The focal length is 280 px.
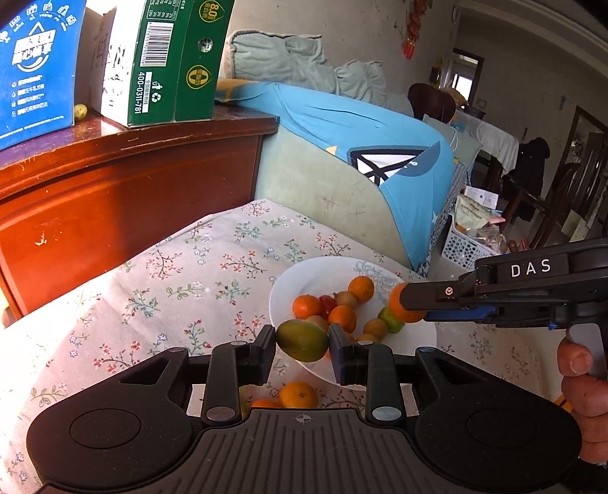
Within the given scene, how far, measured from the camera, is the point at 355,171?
1.358ft

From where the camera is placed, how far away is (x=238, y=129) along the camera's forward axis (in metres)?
0.38

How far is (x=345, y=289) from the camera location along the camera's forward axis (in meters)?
0.36

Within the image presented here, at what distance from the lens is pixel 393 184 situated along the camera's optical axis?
0.39 m

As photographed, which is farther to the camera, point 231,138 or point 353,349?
point 231,138

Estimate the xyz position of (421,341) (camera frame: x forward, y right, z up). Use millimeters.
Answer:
(304, 136, -92)

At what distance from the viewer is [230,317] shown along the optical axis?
0.30 m

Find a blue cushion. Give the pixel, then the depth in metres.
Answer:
(361,152), 0.395 metres

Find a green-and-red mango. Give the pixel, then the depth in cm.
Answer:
(302, 340), 14.1 cm

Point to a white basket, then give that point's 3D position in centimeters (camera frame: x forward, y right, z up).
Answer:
(466, 247), at (113.5, 72.7, 6.9)

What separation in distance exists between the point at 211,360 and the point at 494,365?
37.4cm

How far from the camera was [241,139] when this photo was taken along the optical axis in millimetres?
413

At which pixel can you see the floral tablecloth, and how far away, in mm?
(182, 266), 342 mm

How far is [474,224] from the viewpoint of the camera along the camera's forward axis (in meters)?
1.07

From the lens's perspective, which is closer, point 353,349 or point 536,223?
point 353,349

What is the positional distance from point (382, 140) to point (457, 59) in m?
4.91

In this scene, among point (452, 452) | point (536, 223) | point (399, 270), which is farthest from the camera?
point (536, 223)

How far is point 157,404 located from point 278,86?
51.7 cm

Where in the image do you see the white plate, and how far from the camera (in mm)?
[289, 281], 343 mm

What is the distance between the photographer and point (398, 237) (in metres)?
0.42

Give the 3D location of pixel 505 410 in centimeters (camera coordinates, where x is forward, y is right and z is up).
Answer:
(5.1, 5.1, -3.8)

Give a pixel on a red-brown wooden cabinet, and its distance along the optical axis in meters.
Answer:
(125,190), 0.286 meters

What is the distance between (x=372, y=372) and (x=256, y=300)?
25.7 cm
